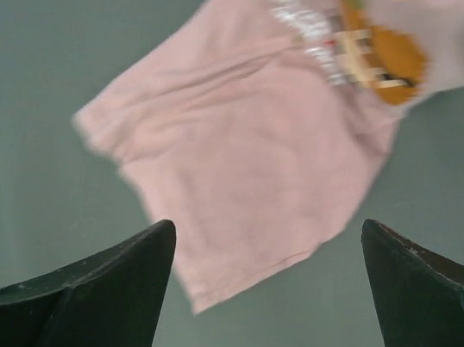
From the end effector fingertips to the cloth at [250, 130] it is 0.252 metres.
